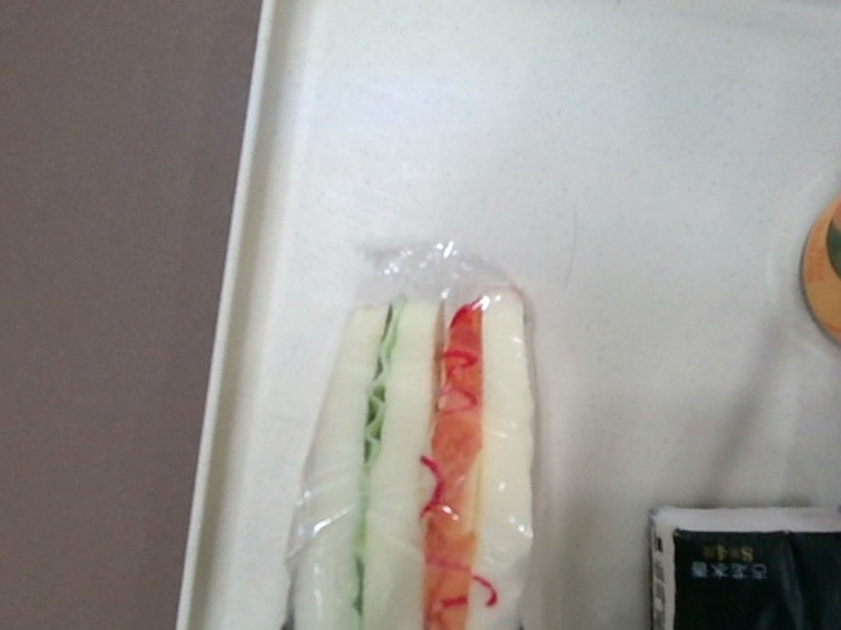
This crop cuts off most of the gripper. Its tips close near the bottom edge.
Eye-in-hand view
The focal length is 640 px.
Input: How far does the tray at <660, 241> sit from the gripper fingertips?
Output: 11.8 cm
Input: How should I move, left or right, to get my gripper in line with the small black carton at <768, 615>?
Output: right
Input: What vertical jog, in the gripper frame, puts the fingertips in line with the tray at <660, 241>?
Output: up by 9.1 cm
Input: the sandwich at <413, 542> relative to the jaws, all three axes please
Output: right by 0.2 cm, up by 2.7 cm, back by 2.5 cm
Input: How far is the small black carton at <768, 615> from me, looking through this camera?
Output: 15.5 cm
